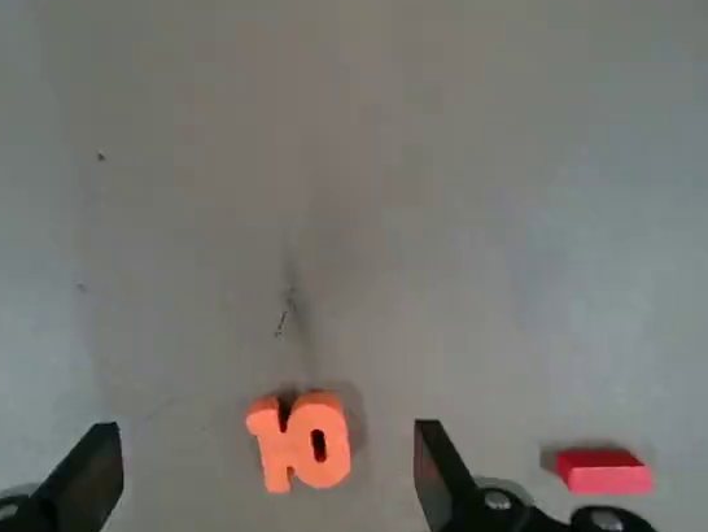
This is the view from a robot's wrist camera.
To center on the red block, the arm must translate right.
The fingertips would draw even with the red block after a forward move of 4.0 centimetres.
